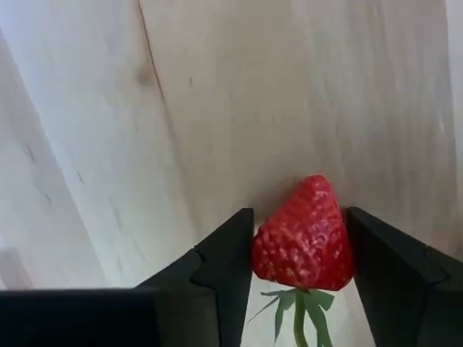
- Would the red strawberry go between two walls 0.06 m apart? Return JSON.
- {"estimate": true}
